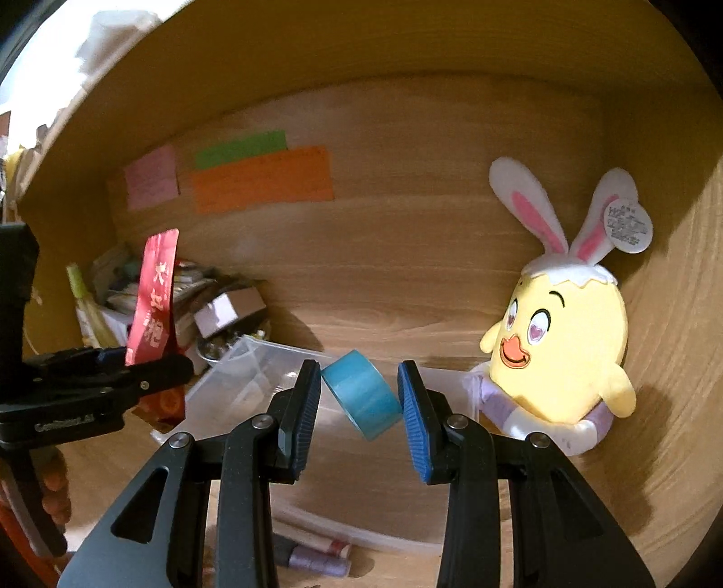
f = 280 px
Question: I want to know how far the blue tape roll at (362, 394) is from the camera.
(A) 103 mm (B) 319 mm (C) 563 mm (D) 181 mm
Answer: A

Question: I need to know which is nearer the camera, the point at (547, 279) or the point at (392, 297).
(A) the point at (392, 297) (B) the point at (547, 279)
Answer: B

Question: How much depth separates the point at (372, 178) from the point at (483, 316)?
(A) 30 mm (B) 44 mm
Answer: B

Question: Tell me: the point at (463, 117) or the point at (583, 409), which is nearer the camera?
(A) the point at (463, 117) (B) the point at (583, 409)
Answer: B

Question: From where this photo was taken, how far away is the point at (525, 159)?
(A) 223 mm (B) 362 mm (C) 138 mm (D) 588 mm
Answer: A

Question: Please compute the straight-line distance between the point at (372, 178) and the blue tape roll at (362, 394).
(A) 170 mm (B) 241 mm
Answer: B

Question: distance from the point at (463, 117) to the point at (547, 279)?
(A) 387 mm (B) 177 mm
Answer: B

